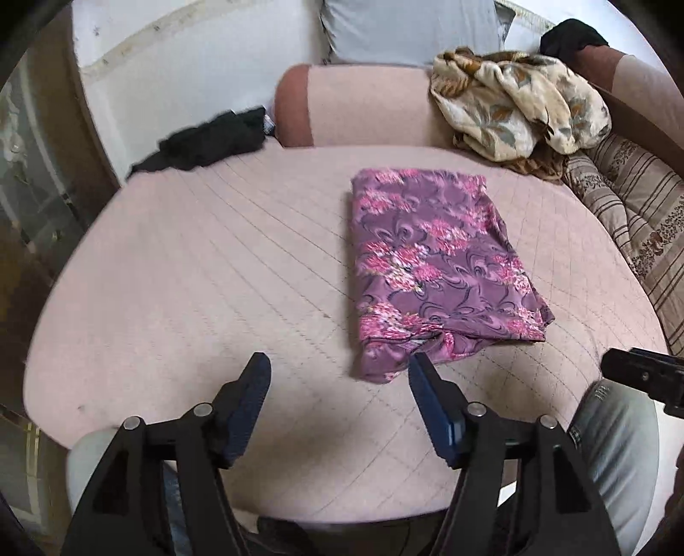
Query: Give the range difference of the spot at pixel (x=476, y=87) relative to the spot at pixel (x=347, y=308). (Unit: m)
Result: 0.16 meters
Query: Quick one: depth of the spot at pixel (x=390, y=173) (m)?
Result: 0.35 meters
Query: How far from the camera would you say the spot at pixel (x=515, y=406) is (m)?
Result: 0.20 meters
Query: How much further from the camera does the spot at pixel (x=349, y=193) appear to be than the spot at pixel (x=463, y=217) (m)?
Result: 0.10 meters
